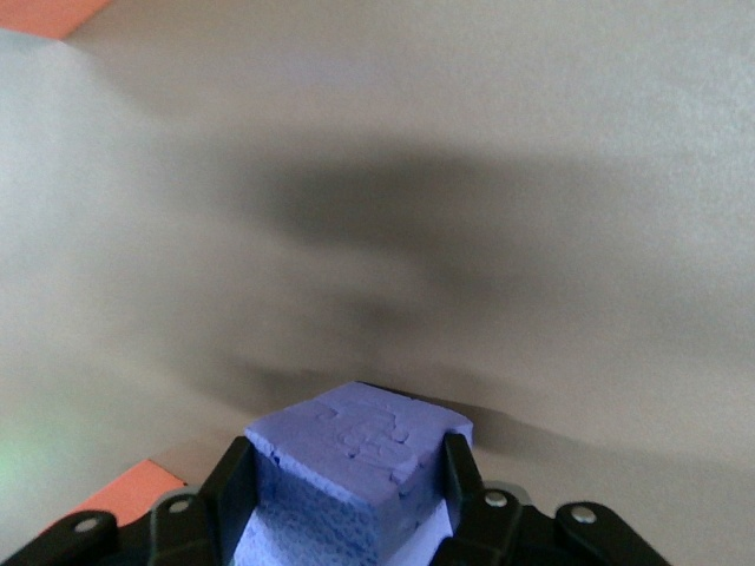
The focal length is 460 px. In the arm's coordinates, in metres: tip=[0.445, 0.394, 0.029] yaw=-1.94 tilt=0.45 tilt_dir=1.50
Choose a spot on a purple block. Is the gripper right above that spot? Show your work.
Purple block: at (349, 471)
Where the gripper would land: (350, 451)
Gap right in the image ≈ 0.015 m
Gap up in the image ≈ 0.016 m (as if seen from straight overhead; perspective puts the point's pixel below the landing spot)
Image right, in the arm's axes = (cos(yaw), sin(yaw)) = (cos(-1.94), sin(-1.94)) = (-0.361, -0.933)
Image up, in the arm's axes = (-sin(yaw), cos(yaw)) = (0.933, -0.361)
Move = gap right · image right + gap up · image up = 0.015 · (-0.361, -0.933) + 0.016 · (0.933, -0.361) = (0.010, -0.020) m
Target = tip + move = (0.445, 0.394) + (0.010, -0.020) = (0.455, 0.374) m
Distance to move = √(0.010² + (-0.020)²) = 0.022 m
Lined up (within 0.02 m)? 0.022 ≥ 0.02, so no
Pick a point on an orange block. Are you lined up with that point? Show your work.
Orange block: at (132, 494)
Where the gripper would land: (350, 451)
Gap right in the image ≈ -0.138 m
Gap up in the image ≈ -0.070 m
Image right, in the arm's axes = (cos(yaw), sin(yaw)) = (cos(-1.94), sin(-1.94)) = (-0.361, -0.933)
Image up, in the arm's axes = (-sin(yaw), cos(yaw)) = (0.933, -0.361)
Move = gap right · image right + gap up · image up = -0.138 · (-0.361, -0.933) + (-0.070) · (0.933, -0.361) = (-0.015, 0.154) m
Target = tip + move = (0.445, 0.394) + (-0.015, 0.154) = (0.430, 0.548) m
Distance to move = √((-0.015)² + 0.154²) = 0.155 m
Lined up (within 0.02 m)? 0.155 ≥ 0.02, so no
